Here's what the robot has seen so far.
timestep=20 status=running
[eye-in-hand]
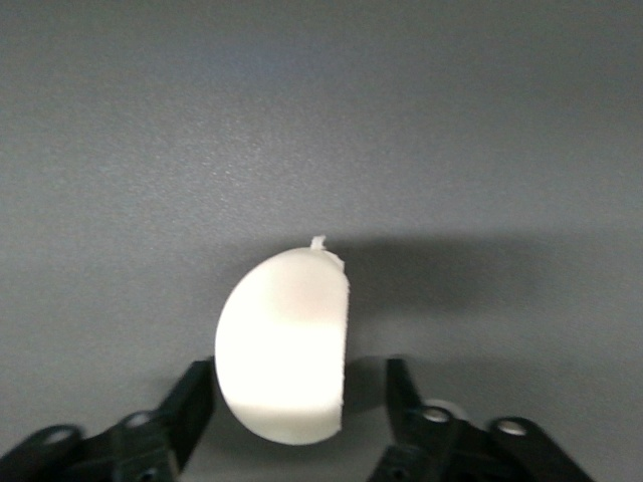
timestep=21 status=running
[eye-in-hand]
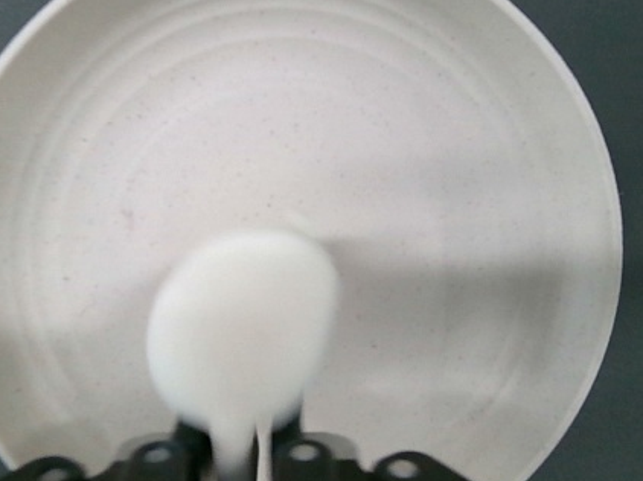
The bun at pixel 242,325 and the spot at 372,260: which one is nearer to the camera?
The bun at pixel 242,325.
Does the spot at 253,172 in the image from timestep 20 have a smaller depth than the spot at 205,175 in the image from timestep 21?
Yes.
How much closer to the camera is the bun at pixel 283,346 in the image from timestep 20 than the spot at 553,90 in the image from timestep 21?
2.7 inches.
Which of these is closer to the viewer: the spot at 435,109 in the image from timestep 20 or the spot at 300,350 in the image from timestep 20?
The spot at 300,350 in the image from timestep 20.
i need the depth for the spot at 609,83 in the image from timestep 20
5.9 inches.
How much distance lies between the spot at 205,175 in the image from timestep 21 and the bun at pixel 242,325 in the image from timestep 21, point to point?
2.1 inches.
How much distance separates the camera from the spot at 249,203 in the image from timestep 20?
6.0 inches.
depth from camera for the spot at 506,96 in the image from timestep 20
5.9 inches.
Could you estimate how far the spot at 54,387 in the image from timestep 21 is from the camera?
7.0 inches.
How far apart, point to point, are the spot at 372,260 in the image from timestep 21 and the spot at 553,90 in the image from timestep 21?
3.0 inches.
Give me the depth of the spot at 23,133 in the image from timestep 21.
6.4 inches.
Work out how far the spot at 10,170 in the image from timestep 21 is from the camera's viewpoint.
6.4 inches.
